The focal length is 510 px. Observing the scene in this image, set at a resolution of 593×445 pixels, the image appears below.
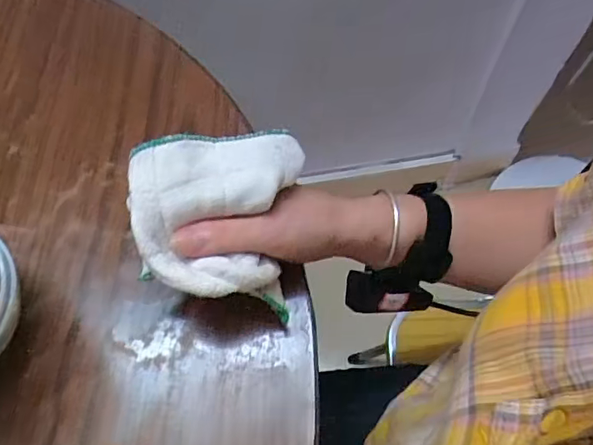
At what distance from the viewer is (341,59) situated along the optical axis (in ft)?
2.52

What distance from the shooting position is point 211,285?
0.998 feet

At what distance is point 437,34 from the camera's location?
758mm

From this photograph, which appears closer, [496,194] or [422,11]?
[496,194]

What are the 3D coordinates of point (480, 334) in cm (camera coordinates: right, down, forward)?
(9.5, 5.8, 26.4)

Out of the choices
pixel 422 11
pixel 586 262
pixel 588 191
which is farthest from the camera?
pixel 422 11

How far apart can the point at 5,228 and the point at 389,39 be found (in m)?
0.57

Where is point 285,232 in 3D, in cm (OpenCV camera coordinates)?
(-0.7, 0.7, 32.4)

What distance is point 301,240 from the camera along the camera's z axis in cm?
33.0

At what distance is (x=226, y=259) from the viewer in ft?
1.02

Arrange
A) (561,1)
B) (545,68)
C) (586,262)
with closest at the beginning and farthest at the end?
1. (586,262)
2. (561,1)
3. (545,68)

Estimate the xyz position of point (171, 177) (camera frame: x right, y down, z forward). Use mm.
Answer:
(-73, -26, 301)

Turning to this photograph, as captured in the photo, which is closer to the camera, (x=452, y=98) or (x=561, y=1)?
(x=561, y=1)

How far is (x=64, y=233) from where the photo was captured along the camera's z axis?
38.8 centimetres

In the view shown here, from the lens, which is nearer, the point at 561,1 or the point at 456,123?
the point at 561,1

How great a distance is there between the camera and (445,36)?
770 millimetres

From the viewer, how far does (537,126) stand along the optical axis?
110.1cm

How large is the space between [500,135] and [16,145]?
37.43 inches

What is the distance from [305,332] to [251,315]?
0.04m

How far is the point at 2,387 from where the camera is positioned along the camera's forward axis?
0.34m

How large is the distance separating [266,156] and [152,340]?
0.15 m

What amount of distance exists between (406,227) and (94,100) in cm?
29.2

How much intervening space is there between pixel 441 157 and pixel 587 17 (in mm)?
380
